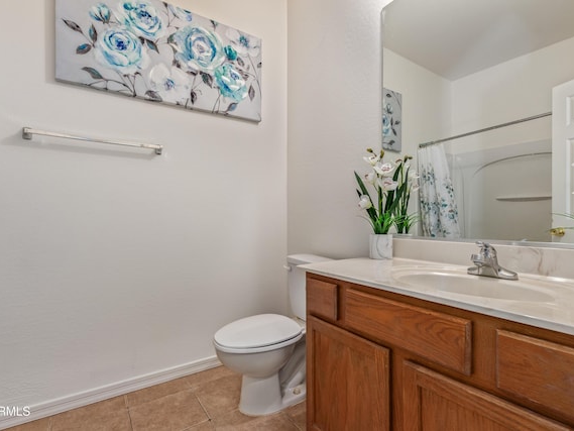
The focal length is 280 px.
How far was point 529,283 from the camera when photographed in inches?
35.4

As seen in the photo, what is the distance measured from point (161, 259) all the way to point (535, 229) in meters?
1.77

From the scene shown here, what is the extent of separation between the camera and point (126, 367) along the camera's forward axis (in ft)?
5.16

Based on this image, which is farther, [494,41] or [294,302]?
[294,302]

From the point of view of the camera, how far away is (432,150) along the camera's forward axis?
1331mm

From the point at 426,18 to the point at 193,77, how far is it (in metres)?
1.30

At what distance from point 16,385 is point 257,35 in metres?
2.44

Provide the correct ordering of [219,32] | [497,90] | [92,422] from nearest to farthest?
1. [497,90]
2. [92,422]
3. [219,32]

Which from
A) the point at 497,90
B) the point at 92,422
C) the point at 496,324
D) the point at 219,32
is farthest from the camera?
the point at 219,32

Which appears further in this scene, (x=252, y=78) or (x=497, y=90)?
(x=252, y=78)

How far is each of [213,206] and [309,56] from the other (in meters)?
1.22

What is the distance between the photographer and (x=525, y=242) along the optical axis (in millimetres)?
1025

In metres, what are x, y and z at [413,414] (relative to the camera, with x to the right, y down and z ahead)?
(0.35, 0.55, 0.79)

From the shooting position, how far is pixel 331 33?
1770 millimetres

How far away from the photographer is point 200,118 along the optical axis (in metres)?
1.78

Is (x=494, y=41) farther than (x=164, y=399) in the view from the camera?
No

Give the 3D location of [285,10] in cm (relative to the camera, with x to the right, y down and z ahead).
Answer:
(-1, -156, 215)

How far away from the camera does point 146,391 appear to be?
158cm

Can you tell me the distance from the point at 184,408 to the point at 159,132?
4.98 feet

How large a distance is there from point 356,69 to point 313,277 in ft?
3.99

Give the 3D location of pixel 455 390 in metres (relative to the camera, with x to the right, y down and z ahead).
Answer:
(0.41, 0.43, 0.70)

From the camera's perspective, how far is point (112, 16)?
149cm

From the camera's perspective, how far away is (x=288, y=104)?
216 cm
